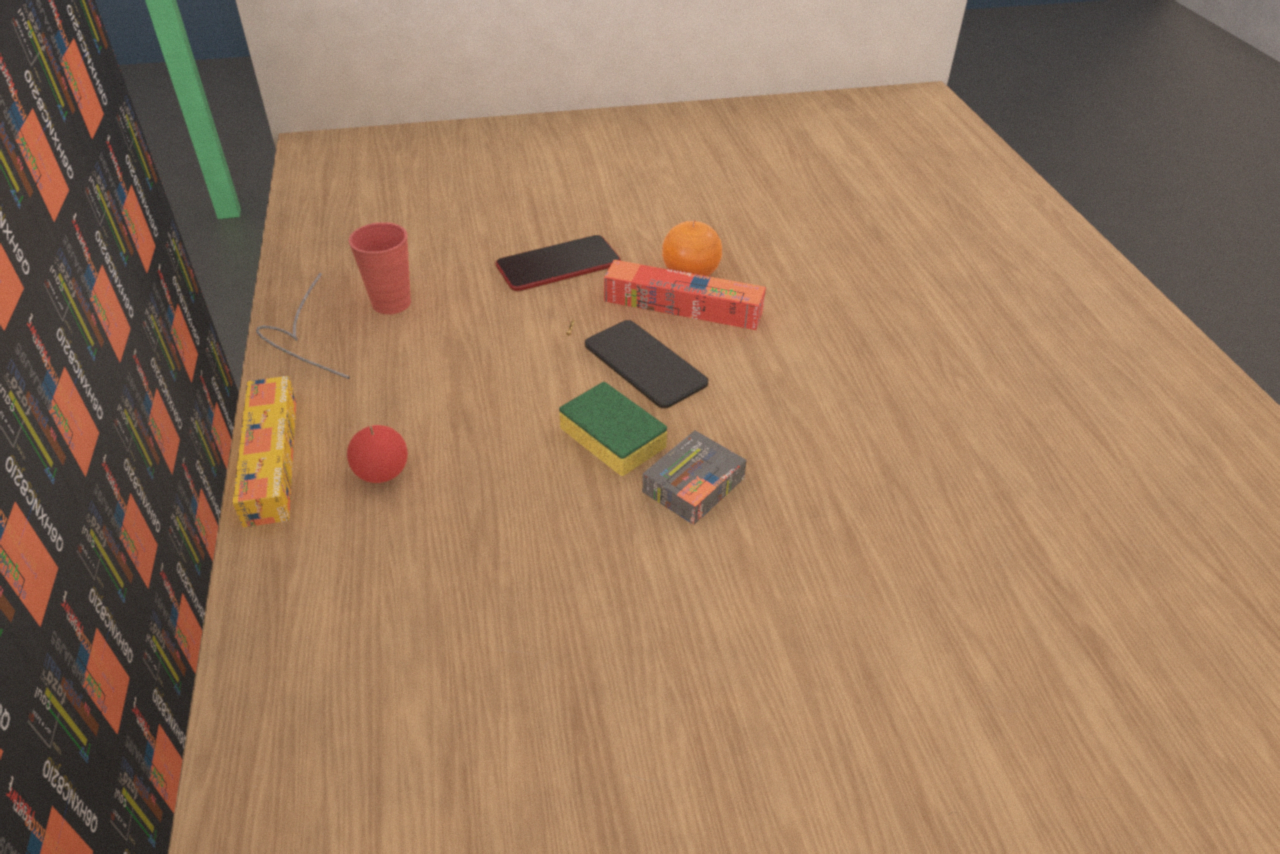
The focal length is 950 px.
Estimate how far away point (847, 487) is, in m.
0.985
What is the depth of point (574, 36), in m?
1.541
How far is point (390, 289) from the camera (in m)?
1.165
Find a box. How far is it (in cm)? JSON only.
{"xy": [693, 476], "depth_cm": 95.4}
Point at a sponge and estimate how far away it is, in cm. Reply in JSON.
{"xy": [613, 428], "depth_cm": 100.0}
